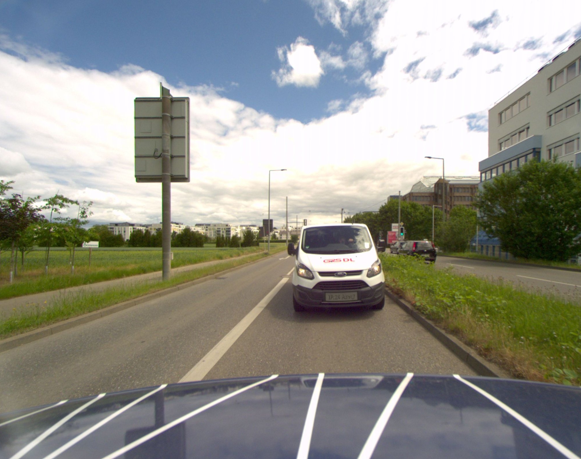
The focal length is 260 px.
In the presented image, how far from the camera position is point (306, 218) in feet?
186

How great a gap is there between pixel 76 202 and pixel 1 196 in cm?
442

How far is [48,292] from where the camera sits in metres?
13.1

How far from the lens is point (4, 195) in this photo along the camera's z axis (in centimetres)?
1984

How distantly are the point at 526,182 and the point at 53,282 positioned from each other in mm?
26309

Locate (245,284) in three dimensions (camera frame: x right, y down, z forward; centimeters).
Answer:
(-166, 217, 1050)

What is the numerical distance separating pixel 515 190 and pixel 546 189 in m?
2.58

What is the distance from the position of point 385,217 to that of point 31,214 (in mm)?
69769

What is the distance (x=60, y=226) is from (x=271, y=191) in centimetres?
1903

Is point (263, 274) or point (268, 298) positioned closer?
point (268, 298)

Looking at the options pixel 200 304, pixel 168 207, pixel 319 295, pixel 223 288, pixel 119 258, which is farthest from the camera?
pixel 119 258

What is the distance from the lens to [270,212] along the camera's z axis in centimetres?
3238

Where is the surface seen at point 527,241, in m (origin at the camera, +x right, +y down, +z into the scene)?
(13.87, 0.66, 13.66)

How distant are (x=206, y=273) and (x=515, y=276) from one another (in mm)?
13583

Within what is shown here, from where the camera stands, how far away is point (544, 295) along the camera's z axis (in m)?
6.60

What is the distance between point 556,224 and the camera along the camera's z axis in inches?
553

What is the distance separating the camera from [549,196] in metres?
15.0

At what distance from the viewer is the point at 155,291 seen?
335 inches

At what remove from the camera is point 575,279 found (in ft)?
28.8

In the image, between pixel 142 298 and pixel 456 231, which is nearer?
pixel 142 298

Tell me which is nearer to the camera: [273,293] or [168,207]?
[273,293]

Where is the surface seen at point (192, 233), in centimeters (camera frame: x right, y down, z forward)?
(-2492, 132, 7236)

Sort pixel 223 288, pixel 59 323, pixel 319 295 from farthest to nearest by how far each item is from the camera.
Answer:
pixel 223 288
pixel 59 323
pixel 319 295
